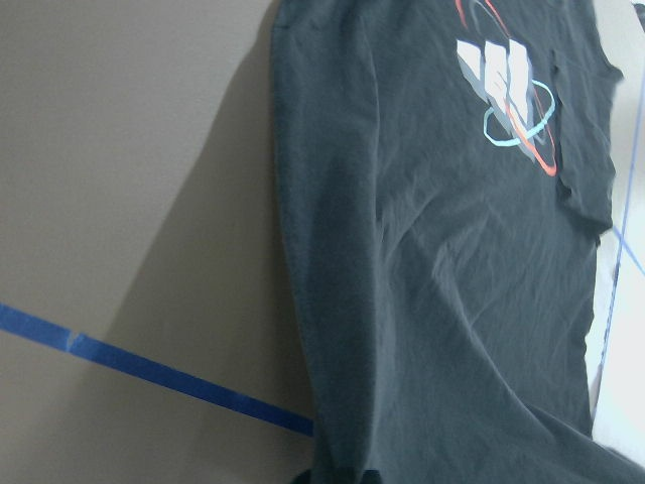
point (107, 92) depth estimate (cm):
23.6
closer to camera (point (626, 178) vs point (188, 16)):
point (188, 16)
measured depth of point (247, 18) (cm):
28.9
point (212, 17)/point (18, 33) farther from lens:
point (212, 17)
distance from camera to point (9, 208) (cm):
20.7
